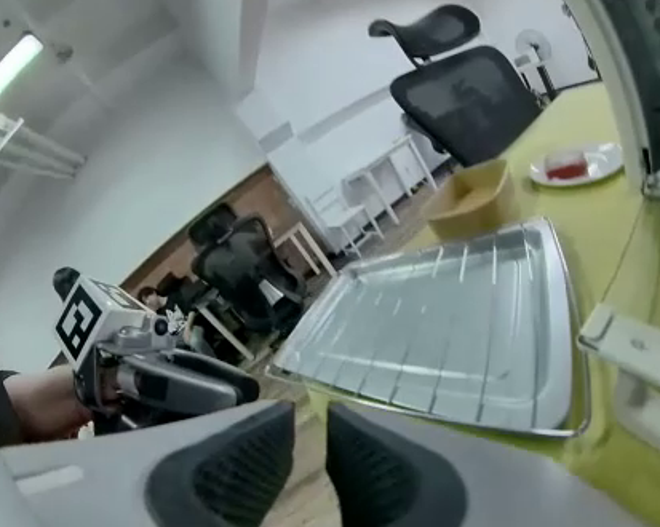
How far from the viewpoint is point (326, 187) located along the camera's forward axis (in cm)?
279.7

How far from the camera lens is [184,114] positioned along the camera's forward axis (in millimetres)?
2150

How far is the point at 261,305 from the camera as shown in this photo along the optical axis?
148.4cm

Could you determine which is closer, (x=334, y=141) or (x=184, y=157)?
(x=184, y=157)

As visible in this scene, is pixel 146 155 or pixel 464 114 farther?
pixel 146 155

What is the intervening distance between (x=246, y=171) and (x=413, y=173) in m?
2.269

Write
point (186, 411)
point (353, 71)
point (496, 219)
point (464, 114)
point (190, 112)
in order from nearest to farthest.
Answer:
point (186, 411) → point (496, 219) → point (464, 114) → point (190, 112) → point (353, 71)

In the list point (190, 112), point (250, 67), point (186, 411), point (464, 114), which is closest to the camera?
point (186, 411)

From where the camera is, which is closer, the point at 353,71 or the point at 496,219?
the point at 496,219

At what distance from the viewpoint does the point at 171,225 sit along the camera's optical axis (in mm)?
2283

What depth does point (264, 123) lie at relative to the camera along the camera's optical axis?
2412 millimetres

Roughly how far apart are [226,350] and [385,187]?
110.40 inches

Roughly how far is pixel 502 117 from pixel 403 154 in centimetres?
301.7

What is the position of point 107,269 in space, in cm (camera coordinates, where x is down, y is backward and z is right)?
(0.9, -205.6, -243.7)

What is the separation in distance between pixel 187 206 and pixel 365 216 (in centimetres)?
205.3

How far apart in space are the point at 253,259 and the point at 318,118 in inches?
82.96

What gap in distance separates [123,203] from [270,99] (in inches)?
76.97

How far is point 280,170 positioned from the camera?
2.572 metres

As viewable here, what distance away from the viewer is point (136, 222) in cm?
213.2

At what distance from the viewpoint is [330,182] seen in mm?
2807

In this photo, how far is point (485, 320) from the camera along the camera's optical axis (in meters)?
0.192

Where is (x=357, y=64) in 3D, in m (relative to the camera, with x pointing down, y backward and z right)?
(-2.596, -2.705, 0.383)

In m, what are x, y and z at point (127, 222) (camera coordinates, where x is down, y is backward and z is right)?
(-0.484, -2.089, -2.153)
